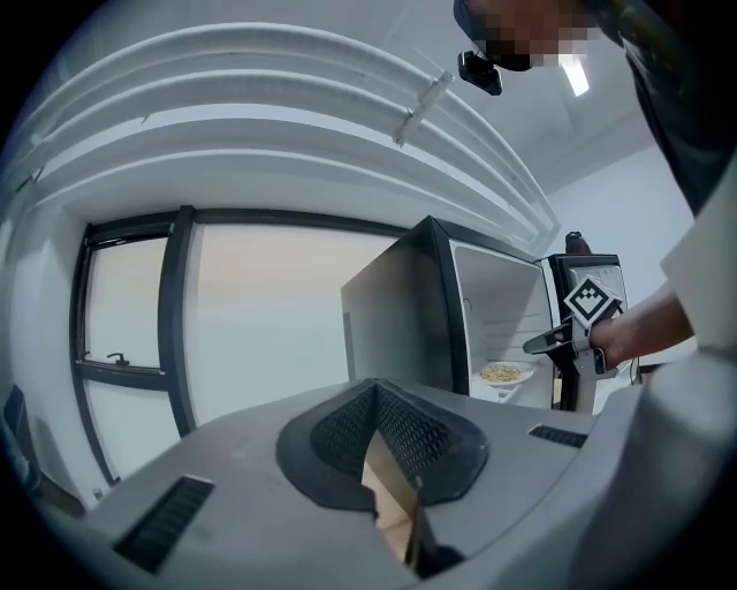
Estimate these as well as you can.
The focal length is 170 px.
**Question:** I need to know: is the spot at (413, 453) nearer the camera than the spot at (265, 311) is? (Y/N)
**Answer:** Y

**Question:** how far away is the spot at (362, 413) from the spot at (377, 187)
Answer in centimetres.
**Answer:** ~99.1 centimeters

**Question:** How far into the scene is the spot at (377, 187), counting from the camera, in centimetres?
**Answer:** ~84.5 centimeters

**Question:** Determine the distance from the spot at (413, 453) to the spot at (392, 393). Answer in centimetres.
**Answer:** ~3.5 centimeters

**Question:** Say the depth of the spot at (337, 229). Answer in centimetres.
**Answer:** ~104.1 centimeters

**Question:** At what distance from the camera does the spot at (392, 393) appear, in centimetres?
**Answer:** ~9.1 centimeters

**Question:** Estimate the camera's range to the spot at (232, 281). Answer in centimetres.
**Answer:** ~74.2 centimeters

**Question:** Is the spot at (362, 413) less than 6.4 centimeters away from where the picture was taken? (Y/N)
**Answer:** N

